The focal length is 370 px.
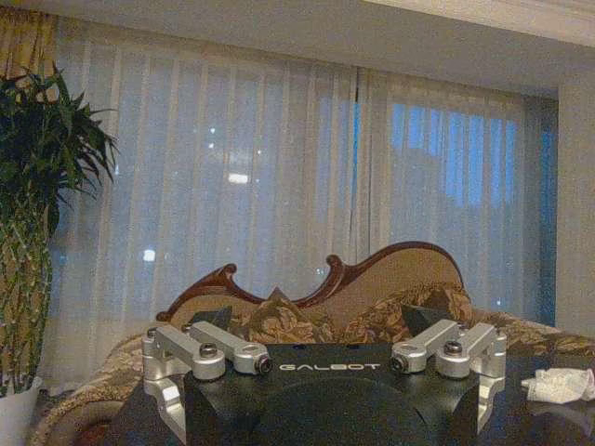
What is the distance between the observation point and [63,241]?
232.8 centimetres

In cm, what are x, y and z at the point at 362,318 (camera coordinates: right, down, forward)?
(31.3, 44.9, 181.7)

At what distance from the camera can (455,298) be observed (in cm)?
187.3

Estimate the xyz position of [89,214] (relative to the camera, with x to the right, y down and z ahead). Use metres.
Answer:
(-1.365, -0.089, 2.376)

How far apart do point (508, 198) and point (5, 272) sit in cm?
340.5

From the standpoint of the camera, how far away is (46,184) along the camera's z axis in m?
1.652

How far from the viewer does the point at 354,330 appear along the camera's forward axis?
1761 millimetres

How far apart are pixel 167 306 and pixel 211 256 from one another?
0.434 m

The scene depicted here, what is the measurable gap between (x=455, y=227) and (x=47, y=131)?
8.949ft

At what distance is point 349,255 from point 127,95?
189.7 centimetres

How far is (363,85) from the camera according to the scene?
2.831 m

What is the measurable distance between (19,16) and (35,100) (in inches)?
44.43

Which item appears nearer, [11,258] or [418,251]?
[11,258]

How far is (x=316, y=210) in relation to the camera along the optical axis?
106.04 inches

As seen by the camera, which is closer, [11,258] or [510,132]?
[11,258]

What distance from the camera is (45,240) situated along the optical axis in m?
1.726

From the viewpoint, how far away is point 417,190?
2880mm

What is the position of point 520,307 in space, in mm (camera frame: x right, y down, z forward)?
(1800, 646, 2958)

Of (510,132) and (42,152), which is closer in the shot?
(42,152)

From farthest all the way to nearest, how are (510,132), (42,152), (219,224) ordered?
(510,132)
(219,224)
(42,152)

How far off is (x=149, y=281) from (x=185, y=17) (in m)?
1.657

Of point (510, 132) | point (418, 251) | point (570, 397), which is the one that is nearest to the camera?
point (570, 397)

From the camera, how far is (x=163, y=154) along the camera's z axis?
2.492 m
